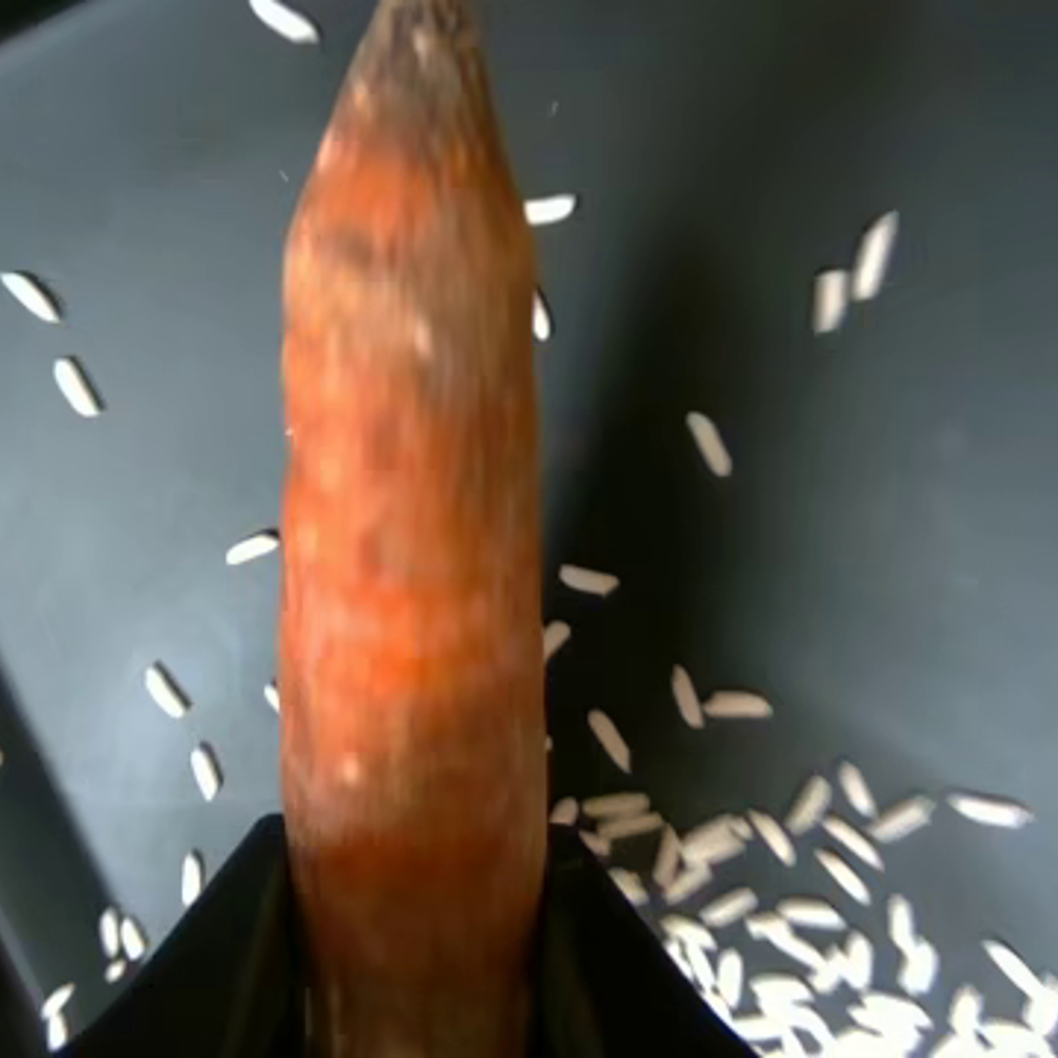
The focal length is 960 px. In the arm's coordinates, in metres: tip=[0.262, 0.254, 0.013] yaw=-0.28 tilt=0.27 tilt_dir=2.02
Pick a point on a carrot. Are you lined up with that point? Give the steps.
Carrot: at (409, 671)
Where the gripper would land: (407, 869)
Error right in the picture ≈ 0.004 m
Error up in the picture ≈ 0.029 m
Picture right, in the arm's axes = (cos(yaw), sin(yaw)) = (cos(-0.28), sin(-0.28)) = (0.961, -0.276)
Picture up, in the arm's axes = (-sin(yaw), cos(yaw)) = (0.276, 0.961)
Move = error right · picture right + error up · picture up = 0.004 · (0.961, -0.276) + 0.029 · (0.276, 0.961) = (0.012, 0.027) m
Goal = tip + move = (0.262, 0.254) + (0.012, 0.027) = (0.274, 0.281) m
Length of the move = √(0.012² + 0.027²) = 0.030 m
Lined up (within 0.02 m)? 0.030 ≥ 0.02, so no
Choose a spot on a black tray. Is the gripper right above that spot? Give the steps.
Black tray: at (1012, 568)
Where the gripper would land: (407, 869)
Error right in the picture ≈ 0.057 m
Error up in the picture ≈ 0.031 m
Picture right, in the arm's axes = (cos(yaw), sin(yaw)) = (cos(-0.28), sin(-0.28)) = (0.961, -0.276)
Picture up, in the arm's axes = (-sin(yaw), cos(yaw)) = (0.276, 0.961)
Move = error right · picture right + error up · picture up = 0.057 · (0.961, -0.276) + 0.031 · (0.276, 0.961) = (0.063, 0.014) m
Goal = tip + move = (0.262, 0.254) + (0.063, 0.014) = (0.325, 0.268) m
Length of the move = √(0.063² + 0.014²) = 0.065 m
Lined up (within 0.02 m)? 0.065 ≥ 0.02, so no
